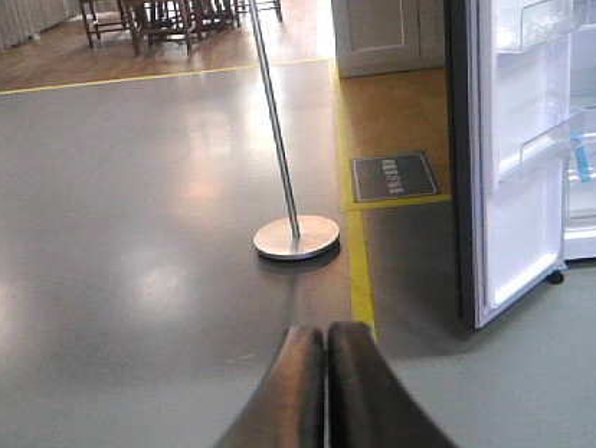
Q: Which is more close to camera, the surface at (233, 157) or the surface at (143, 247)?
A: The surface at (143, 247)
Q: If you stretched a string from the surface at (231, 355) straight to the surface at (180, 131), how long would it be? Spell it out.
A: One hundred ninety-eight centimetres
Q: Any idea how far the surface at (408, 126) is from the surface at (455, 366)? Spell it out.
A: One hundred seventy-six centimetres
Q: What distance is the surface at (87, 232) from the camera at? Spell it out.
A: Two hundred fifty-three centimetres
Q: The surface at (455, 366) — depth? Spell it out.
A: One hundred fifty-six centimetres
Q: Is the surface at (180, 131) more in the foreground than the surface at (231, 355)? Return a boolean.
A: False
